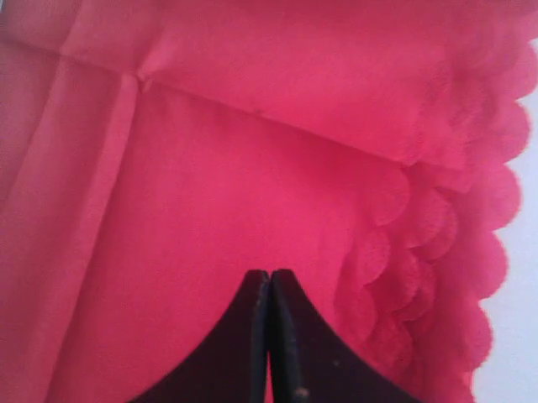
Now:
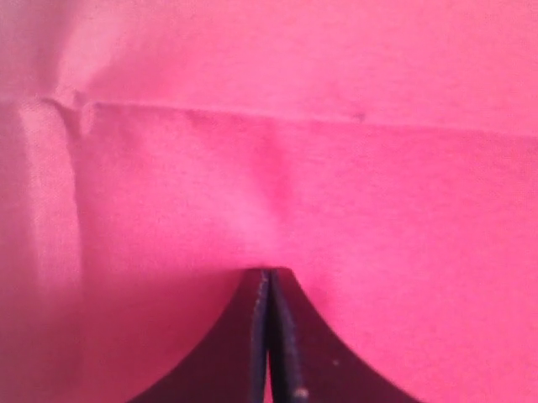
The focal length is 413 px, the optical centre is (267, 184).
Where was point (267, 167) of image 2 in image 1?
[331, 112]
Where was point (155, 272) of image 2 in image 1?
[273, 152]
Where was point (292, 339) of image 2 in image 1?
on the gripper
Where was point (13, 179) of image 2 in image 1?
[222, 103]
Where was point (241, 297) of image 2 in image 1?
on the gripper
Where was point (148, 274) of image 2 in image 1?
[269, 153]
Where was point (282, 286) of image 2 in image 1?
on the gripper
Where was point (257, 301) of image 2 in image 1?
on the gripper
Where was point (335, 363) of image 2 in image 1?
on the gripper
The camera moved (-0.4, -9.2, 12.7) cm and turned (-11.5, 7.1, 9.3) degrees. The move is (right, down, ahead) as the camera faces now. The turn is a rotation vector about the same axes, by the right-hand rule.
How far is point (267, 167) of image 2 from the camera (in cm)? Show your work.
Same point in image 1: (331, 112)
Lens distortion: small
Corrected for the turn = (331, 112) rotated by (11.5, -7.1, -9.3) degrees = (262, 18)
Shift in y = 18 - 167 = -149 px
Pixels from centre = 18 - 184 = -166 px
Depth = (focal length * move down - pixels from centre * move ahead) / shift = (413 * (-9.2) - (-166) * 12.7) / (-149) = (-3799.6 - (-2108.2)) / (-149) = -1691.4 / (-149) = 11.4 cm
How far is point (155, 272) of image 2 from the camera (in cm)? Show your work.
Same point in image 1: (273, 152)
Lens distortion: small
Corrected for the turn = (273, 152) rotated by (11.5, -7.1, -9.3) degrees = (209, 70)
Shift in y = 70 - 272 = -202 px
Pixels from centre = 70 - 184 = -114 px
Depth = (focal length * move down - pixels from centre * move ahead) / shift = (413 * (-9.2) - (-114) * 12.7) / (-202) = (-3799.6 - (-1447.8)) / (-202) = -2351.8 / (-202) = 11.6 cm
